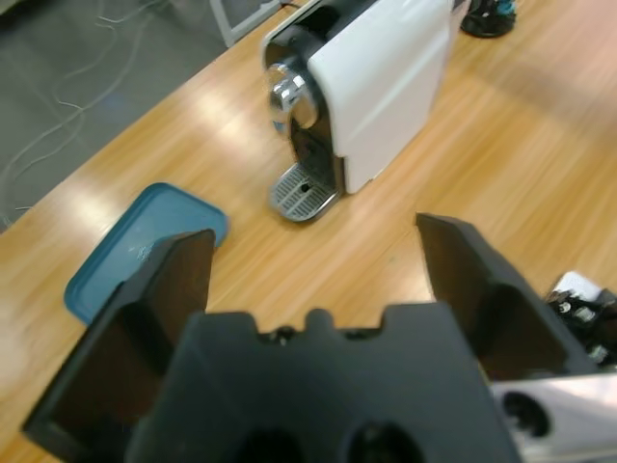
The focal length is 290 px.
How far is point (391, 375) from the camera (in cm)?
4.6
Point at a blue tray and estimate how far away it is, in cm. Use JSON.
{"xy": [164, 211], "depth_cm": 45.6}
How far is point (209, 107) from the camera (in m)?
0.527
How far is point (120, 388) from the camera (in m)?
0.071
